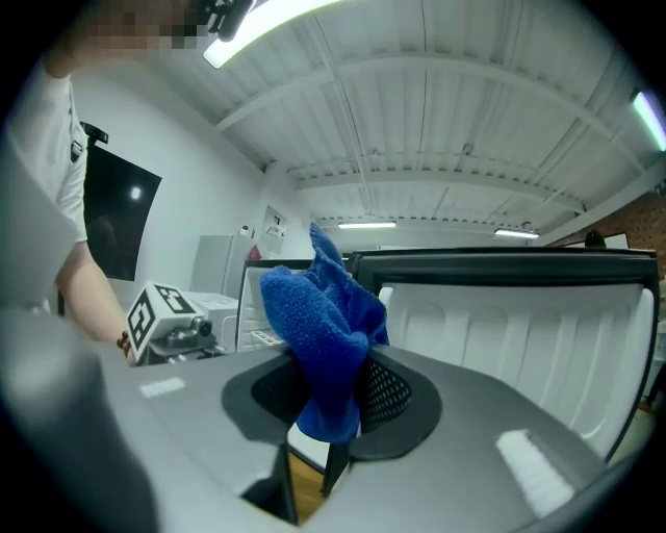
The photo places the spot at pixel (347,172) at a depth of 2216mm.
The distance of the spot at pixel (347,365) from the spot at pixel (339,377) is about 9mm.
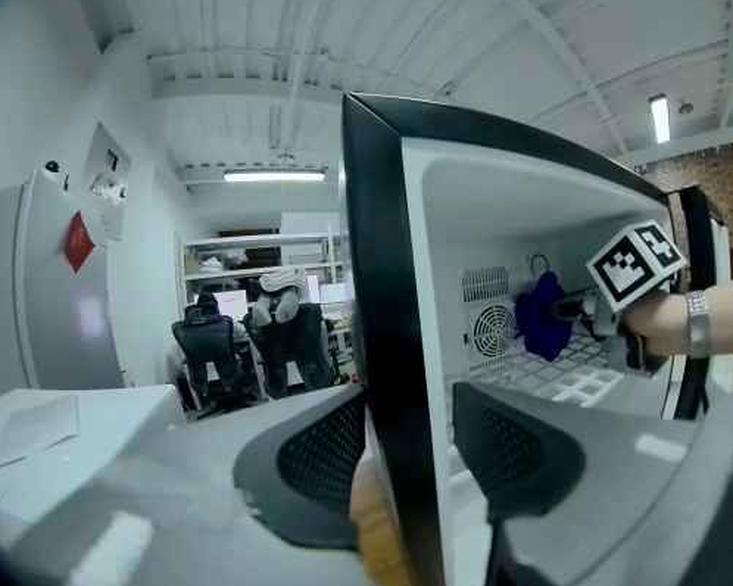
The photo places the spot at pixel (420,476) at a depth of 94mm.
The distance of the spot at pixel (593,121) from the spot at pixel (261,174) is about 4108mm.
